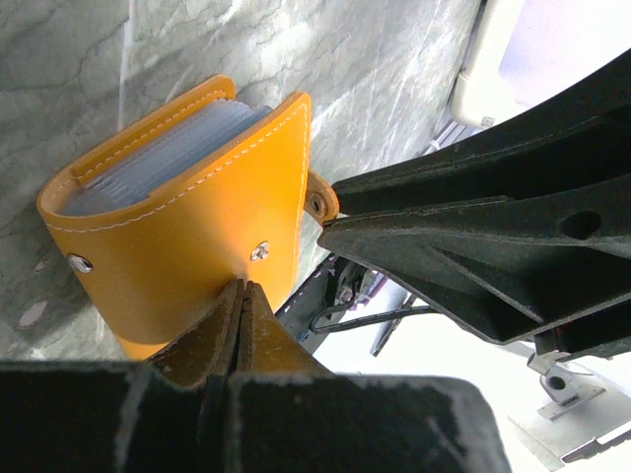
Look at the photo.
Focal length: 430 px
The lateral move that lines the hand up with the card holder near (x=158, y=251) is 2.0 cm to the left.
